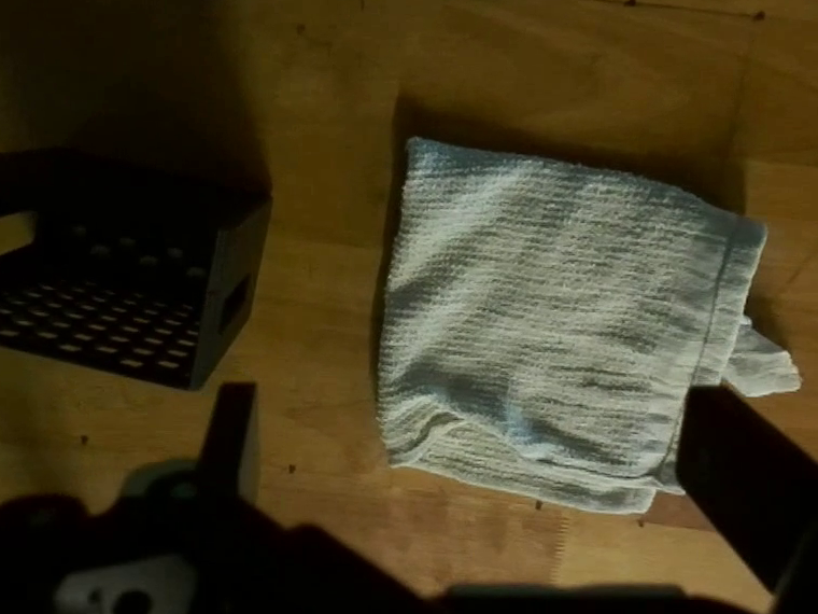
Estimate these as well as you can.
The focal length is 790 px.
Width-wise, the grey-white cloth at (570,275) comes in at 24.1cm.
